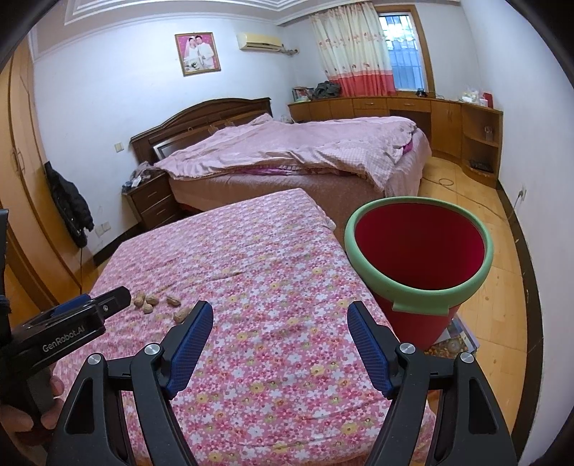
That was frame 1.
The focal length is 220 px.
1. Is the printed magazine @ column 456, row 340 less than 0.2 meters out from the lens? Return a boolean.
false
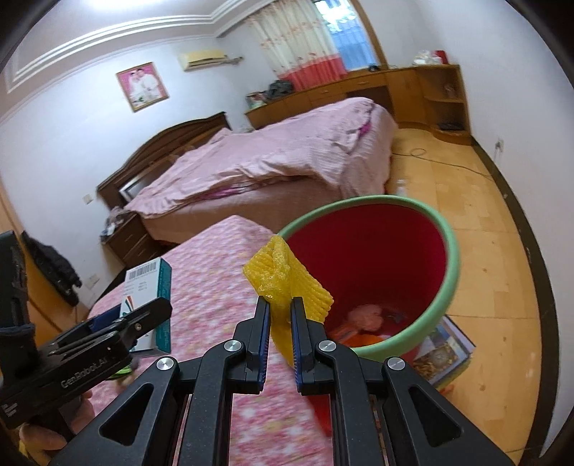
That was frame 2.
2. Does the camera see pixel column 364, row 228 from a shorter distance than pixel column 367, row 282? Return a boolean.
true
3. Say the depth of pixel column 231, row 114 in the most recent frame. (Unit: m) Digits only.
2.99
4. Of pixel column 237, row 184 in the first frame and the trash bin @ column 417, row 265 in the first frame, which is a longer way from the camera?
pixel column 237, row 184 in the first frame
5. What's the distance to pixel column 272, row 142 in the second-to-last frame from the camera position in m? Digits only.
1.57
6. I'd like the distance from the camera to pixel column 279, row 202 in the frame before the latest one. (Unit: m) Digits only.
0.51
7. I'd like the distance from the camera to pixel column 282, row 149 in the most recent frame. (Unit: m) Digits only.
0.84
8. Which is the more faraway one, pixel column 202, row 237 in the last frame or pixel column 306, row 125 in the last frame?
pixel column 306, row 125 in the last frame
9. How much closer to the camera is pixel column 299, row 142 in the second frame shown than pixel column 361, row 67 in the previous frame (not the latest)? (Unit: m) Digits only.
1.46
